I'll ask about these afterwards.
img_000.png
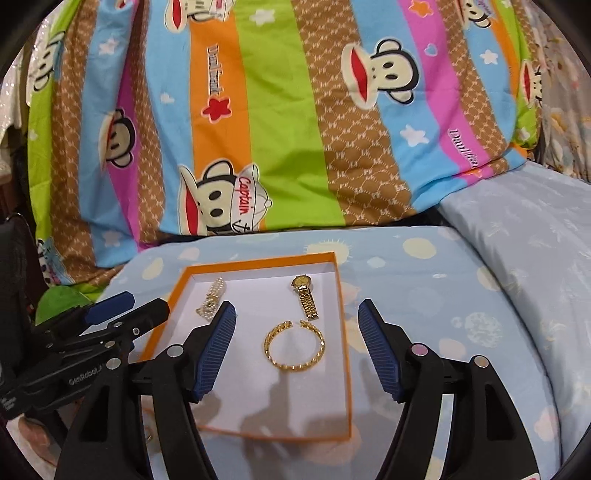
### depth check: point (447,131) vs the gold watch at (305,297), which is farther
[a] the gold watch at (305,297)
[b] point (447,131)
[b] point (447,131)

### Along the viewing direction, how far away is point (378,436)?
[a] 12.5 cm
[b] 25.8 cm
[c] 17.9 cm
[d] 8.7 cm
[a] 12.5 cm

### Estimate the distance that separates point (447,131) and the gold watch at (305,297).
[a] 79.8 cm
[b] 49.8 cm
[b] 49.8 cm

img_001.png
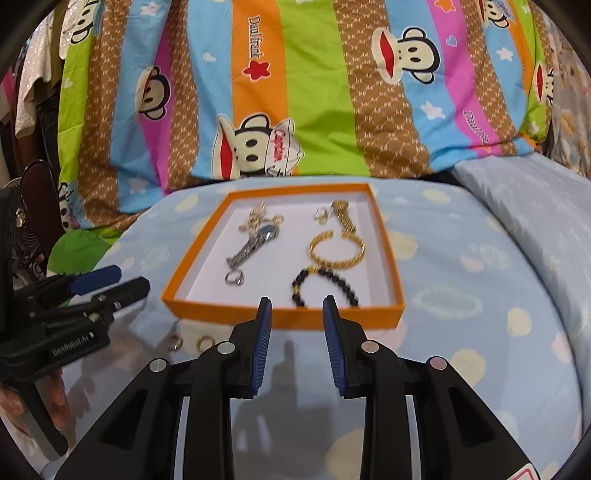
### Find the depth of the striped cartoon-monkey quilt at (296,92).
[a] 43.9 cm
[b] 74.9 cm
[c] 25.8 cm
[a] 43.9 cm

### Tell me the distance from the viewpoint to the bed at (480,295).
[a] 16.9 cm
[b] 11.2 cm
[a] 16.9 cm

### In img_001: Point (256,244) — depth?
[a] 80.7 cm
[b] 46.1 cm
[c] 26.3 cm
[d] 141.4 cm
[c] 26.3 cm

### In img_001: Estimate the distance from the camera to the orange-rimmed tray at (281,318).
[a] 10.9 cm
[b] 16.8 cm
[b] 16.8 cm

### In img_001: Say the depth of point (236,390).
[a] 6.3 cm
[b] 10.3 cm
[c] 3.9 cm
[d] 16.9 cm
[a] 6.3 cm

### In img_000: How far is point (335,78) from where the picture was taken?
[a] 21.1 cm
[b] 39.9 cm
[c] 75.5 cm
[b] 39.9 cm

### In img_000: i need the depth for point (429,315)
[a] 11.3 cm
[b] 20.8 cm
[b] 20.8 cm

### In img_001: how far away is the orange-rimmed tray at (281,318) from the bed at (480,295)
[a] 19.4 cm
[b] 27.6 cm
[a] 19.4 cm

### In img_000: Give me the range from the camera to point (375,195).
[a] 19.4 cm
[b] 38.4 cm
[b] 38.4 cm

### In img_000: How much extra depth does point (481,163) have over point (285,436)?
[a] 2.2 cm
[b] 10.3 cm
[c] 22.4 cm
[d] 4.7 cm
[c] 22.4 cm

